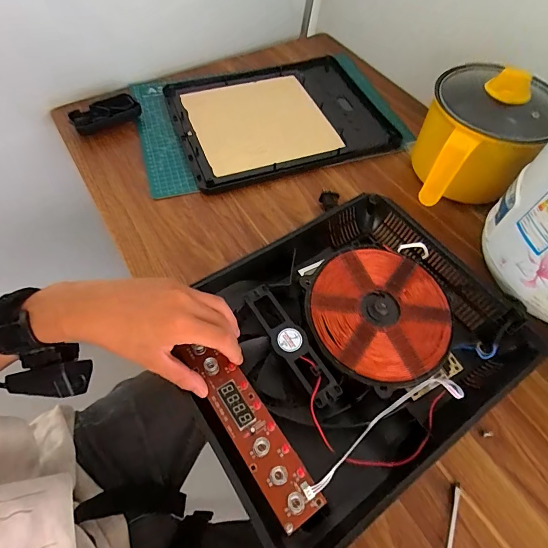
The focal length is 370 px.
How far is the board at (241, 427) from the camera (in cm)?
32.5
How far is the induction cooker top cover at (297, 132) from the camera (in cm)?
65.1
